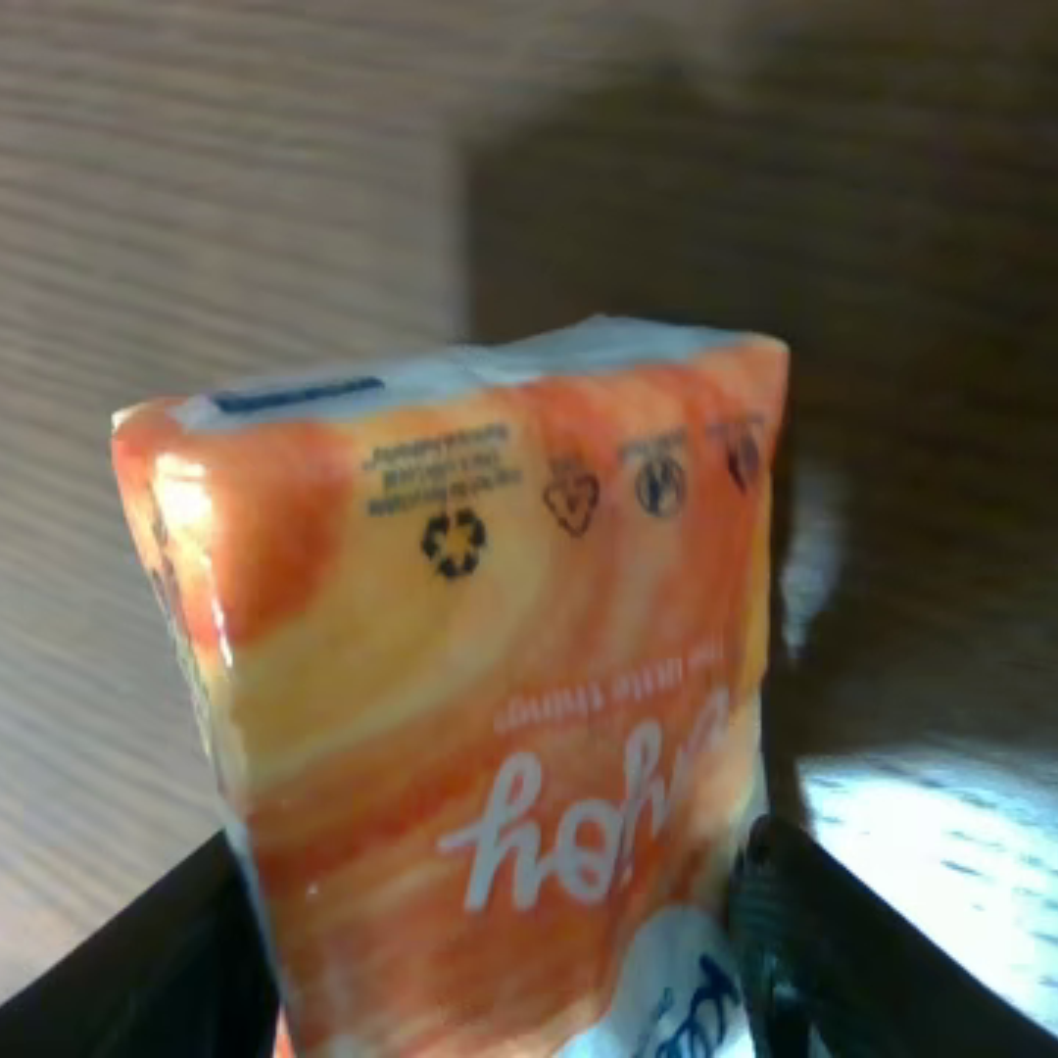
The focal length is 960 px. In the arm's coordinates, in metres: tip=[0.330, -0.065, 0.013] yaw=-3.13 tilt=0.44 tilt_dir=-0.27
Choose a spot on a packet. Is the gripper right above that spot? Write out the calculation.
Packet: at (451, 533)
Where the gripper would land: (491, 867)
Error right in the picture: about 0.004 m
Error up in the picture: about 0.041 m
Picture right, in the arm's axes = (cos(yaw), sin(yaw)) = (cos(-3.13), sin(-3.13)) = (-1.000, -0.012)
Picture up, in the arm's axes = (-sin(yaw), cos(yaw)) = (0.012, -1.000)
Move = error right * picture right + error up * picture up = 0.004 * (-1.000, -0.012) + 0.041 * (0.012, -1.000) = (-0.004, -0.041) m
New position = tip + move = (0.330, -0.065) + (-0.004, -0.041) = (0.326, -0.106) m
Length of the move = sqrt((-0.004)^2 + (-0.041)^2) = 0.041 m
Lined up (within 0.02 m)? 0.041 >= 0.02, so no
